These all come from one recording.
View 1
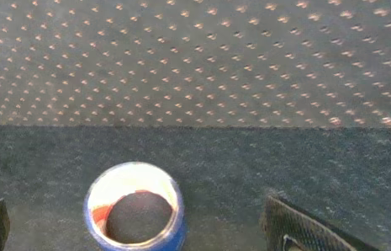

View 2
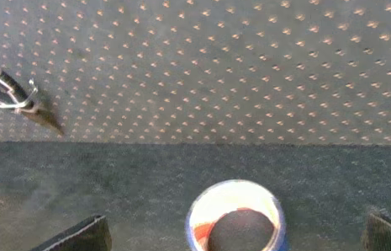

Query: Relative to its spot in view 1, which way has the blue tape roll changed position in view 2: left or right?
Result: Right
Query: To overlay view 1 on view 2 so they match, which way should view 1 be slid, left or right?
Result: Right
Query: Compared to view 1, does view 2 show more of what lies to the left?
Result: Yes
